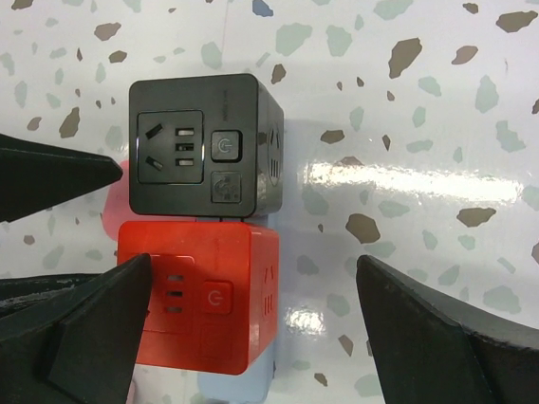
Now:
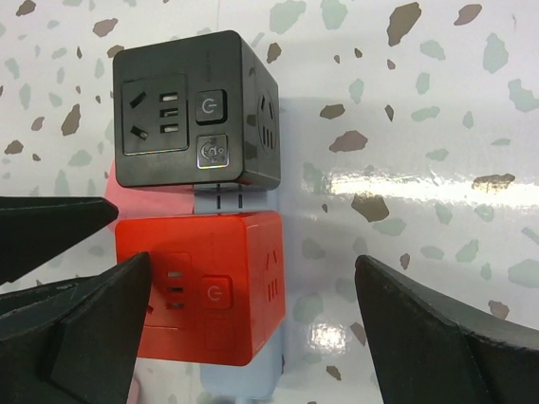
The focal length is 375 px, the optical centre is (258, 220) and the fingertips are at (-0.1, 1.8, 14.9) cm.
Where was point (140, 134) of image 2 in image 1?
[155, 164]
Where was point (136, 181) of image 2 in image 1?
[149, 209]
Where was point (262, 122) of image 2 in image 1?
[271, 156]
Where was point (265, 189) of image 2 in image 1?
[267, 213]
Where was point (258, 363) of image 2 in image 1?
[253, 371]
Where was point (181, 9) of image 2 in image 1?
[187, 20]
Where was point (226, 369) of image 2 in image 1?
[222, 376]
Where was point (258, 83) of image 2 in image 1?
[269, 120]
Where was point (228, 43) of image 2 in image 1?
[245, 85]
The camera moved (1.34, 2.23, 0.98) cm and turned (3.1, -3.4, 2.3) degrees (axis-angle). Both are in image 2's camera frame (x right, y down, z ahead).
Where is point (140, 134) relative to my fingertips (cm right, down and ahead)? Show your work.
Same point in image 1: (155, 164)
Lens distortion: small
With the camera's turn undone = (155, 164) rotated by (-3.1, 3.4, -2.3) degrees = (177, 189)
Parallax in y = 189 - 134 = 55 px
Pixels from centre = 189 - 220 = -31 px
Depth = (focal length × move down - pixels from centre × move ahead) / parallax = (375 × 2.23 - (-31) × 0.98) / 55 = (836.25 - (-30.38)) / 55 = 866.63 / 55 = 15.8 cm
Right of the camera = (x - centre x) × depth / focal length = (140 - 258) × 15.8 / 375 = -5.0 cm
Down from the camera = (y - centre y) × depth / focal length = (134 - 220) × 15.8 / 375 = -3.6 cm
Offset = (right, down, depth) - fingertips = (-5.0, -3.6, 15.8) - (-0.1, 1.8, 14.9) = (-4.9, -5.4, 0.9) cm
Would closing now pinch that exact spot? no
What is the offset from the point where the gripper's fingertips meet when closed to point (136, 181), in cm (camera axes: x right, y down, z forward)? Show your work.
Same point in image 1: (149, 209)
Lens distortion: small
With the camera's turn undone = (149, 209) rotated by (-3.1, 3.4, -2.3) degrees = (173, 233)
Parallax in y = 233 - 181 = 52 px
Pixels from centre = 233 - 220 = 13 px
Depth = (focal length × move down - pixels from centre × move ahead) / parallax = (375 × 2.23 - 13 × 0.98) / 52 = (836.25 - 12.74) / 52 = 823.51 / 52 = 15.8 cm
Right of the camera = (x - centre x) × depth / focal length = (136 - 258) × 15.8 / 375 = -5.1 cm
Down from the camera = (y - centre y) × depth / focal length = (181 - 220) × 15.8 / 375 = -1.6 cm
Offset = (right, down, depth) - fingertips = (-5.1, -1.6, 15.8) - (-0.1, 1.8, 14.9) = (-5.0, -3.4, 0.9) cm
Would closing now pinch that exact spot? no
